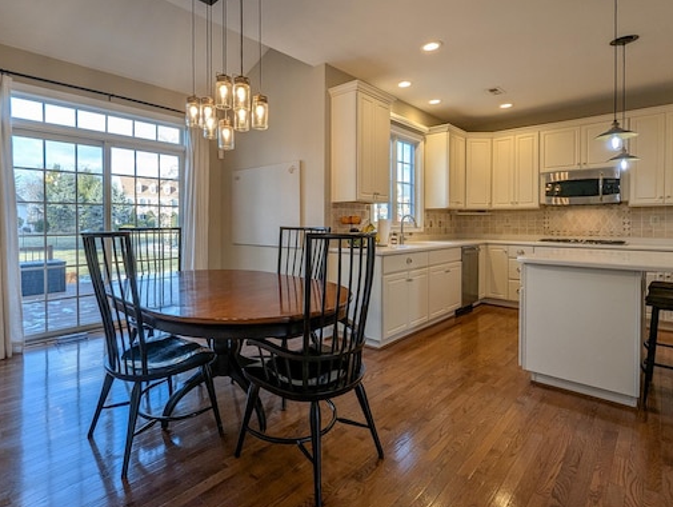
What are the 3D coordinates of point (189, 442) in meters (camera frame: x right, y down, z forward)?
(-0.77, 0.99, 2.00)

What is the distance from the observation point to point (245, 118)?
2.35 m

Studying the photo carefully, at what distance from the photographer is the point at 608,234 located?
530 cm

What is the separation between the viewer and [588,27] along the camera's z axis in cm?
330

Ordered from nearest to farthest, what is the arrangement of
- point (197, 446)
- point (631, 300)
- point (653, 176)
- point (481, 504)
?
point (481, 504)
point (197, 446)
point (631, 300)
point (653, 176)

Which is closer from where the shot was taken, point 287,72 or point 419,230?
point 287,72

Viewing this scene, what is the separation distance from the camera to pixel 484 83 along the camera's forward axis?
450cm

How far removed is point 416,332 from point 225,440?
8.34ft

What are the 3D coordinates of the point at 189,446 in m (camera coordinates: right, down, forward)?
(-0.76, 0.99, 1.96)

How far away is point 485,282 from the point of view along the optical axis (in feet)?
18.2

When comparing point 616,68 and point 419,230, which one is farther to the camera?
point 419,230

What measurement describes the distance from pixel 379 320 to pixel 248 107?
2.13m

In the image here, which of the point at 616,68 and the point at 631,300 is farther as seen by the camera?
the point at 616,68

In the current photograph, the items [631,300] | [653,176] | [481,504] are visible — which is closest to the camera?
[481,504]

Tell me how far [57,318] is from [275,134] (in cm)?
290

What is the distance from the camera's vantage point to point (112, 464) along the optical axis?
1768 millimetres

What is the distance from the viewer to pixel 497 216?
242 inches

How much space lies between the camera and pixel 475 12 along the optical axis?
119 inches

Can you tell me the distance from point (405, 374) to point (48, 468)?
227cm

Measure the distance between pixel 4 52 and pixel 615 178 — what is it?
6.48 meters

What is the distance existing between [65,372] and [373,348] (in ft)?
8.19

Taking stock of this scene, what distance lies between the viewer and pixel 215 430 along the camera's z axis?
2.12 meters

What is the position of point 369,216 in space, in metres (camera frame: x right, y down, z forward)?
(0.36, -0.42, 4.52)
